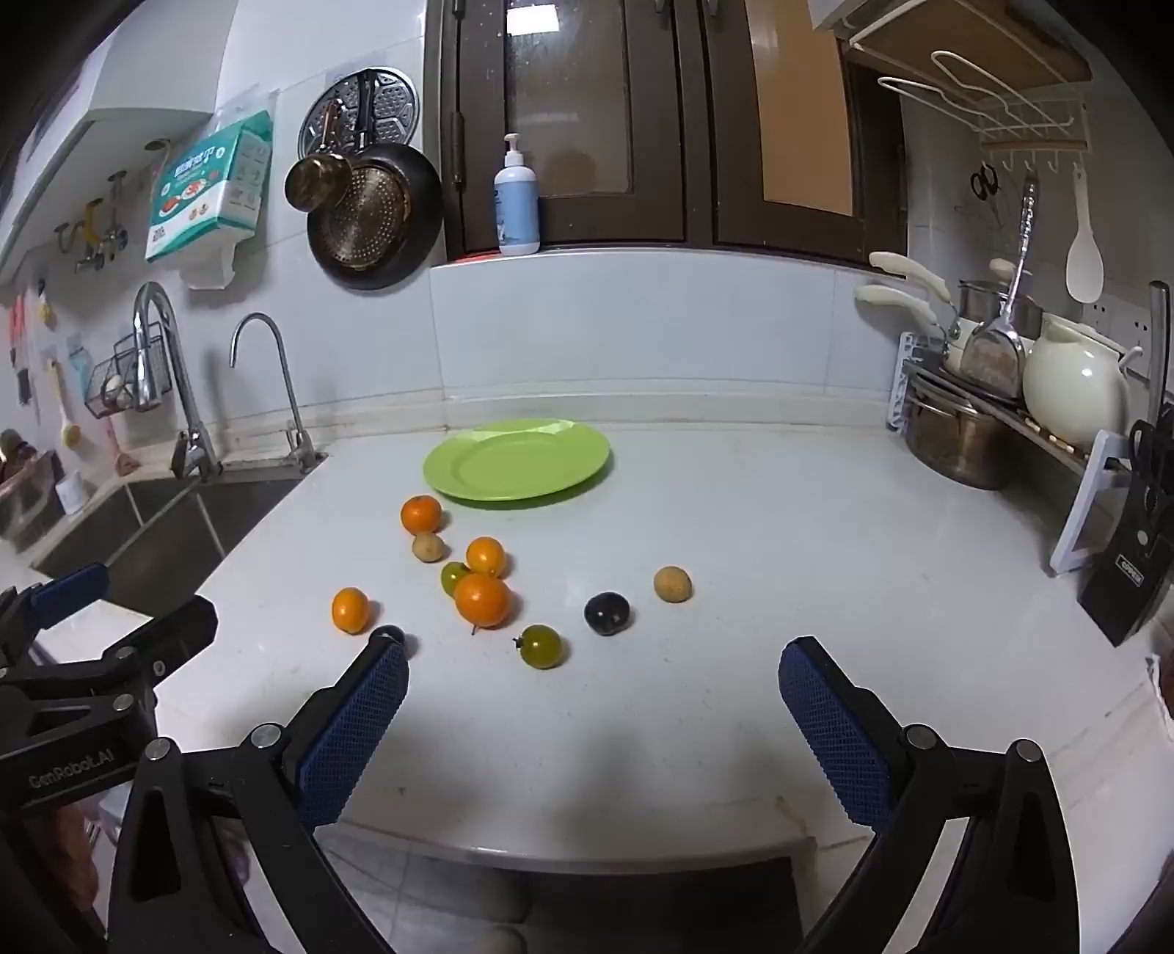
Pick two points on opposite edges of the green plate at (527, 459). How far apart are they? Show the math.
True size ≈ 21.7 cm
Edges: (423, 469), (609, 450)
Size in pixels = sqrt((609 - 423)^2 + (469 - 450)^2) = 187 px
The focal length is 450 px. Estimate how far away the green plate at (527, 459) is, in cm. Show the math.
Distance = focal length * true size / size in pixels = 450 * 21.7 / 187 = 52.2 cm
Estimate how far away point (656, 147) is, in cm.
50.6
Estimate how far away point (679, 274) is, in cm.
55.0
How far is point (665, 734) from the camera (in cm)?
23.2
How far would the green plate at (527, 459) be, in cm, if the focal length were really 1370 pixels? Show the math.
Distance = focal length * true size / size in pixels = 1370 * 21.7 / 187 = 159.0 cm
